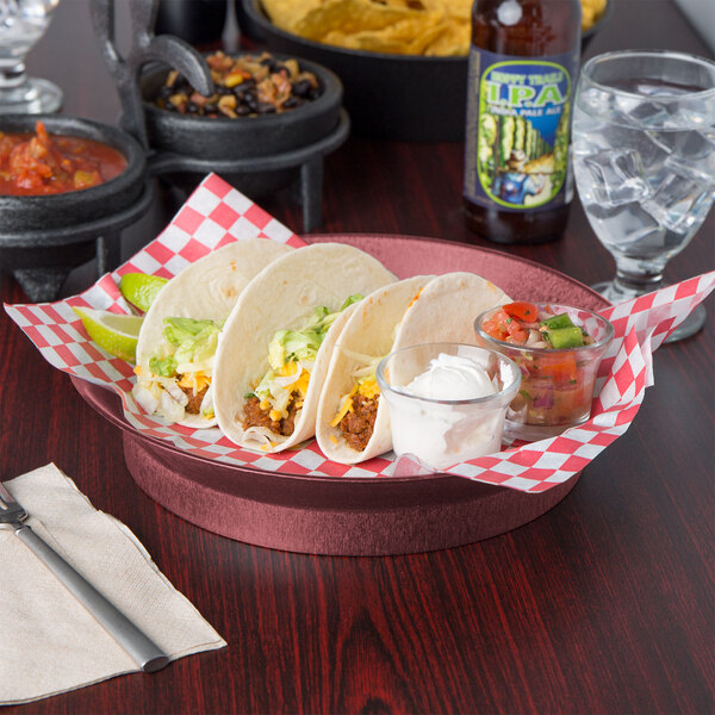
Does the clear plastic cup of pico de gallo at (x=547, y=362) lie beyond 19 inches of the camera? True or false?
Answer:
True.
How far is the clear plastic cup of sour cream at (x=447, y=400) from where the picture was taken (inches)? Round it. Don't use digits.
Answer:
Twenty-eight inches.
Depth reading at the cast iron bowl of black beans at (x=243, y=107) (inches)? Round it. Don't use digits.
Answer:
Thirty-nine inches.
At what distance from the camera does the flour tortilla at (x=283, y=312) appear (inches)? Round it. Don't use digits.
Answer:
Thirty-two inches.
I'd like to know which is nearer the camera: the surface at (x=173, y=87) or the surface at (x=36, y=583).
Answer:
The surface at (x=36, y=583).
